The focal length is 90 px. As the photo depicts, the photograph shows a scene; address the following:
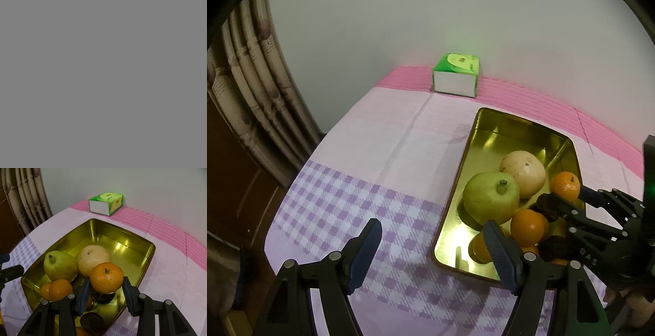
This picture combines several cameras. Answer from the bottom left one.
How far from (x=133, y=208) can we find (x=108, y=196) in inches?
5.03

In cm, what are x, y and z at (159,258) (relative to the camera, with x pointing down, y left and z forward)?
(1.5, -14.1, 19.8)

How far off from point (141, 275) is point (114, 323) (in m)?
0.107

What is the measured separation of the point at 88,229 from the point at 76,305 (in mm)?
205

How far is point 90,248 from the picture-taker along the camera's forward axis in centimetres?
16.3

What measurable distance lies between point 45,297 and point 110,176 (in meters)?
0.486

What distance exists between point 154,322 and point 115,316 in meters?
0.102

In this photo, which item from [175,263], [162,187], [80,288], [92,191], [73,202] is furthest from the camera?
[73,202]

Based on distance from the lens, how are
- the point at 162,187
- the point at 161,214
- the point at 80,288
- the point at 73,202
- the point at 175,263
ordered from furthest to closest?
the point at 73,202
the point at 161,214
the point at 162,187
the point at 175,263
the point at 80,288

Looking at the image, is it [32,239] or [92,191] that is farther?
[92,191]

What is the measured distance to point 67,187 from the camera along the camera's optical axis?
504 mm

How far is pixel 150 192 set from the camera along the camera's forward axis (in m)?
0.270

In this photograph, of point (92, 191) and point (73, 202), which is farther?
point (73, 202)

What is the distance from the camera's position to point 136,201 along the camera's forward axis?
33.5cm

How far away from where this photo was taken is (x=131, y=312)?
0.208 ft

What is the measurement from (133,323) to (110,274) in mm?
108

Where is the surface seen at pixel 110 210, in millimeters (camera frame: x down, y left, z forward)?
(-154, -25, 315)

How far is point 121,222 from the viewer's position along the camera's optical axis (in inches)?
11.74

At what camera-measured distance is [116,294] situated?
5.99 inches

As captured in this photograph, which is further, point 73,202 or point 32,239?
point 73,202

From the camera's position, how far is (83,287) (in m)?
0.091

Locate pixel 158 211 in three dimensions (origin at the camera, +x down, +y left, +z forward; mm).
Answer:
(-168, -227, 301)

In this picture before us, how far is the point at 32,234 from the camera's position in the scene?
11.67 inches
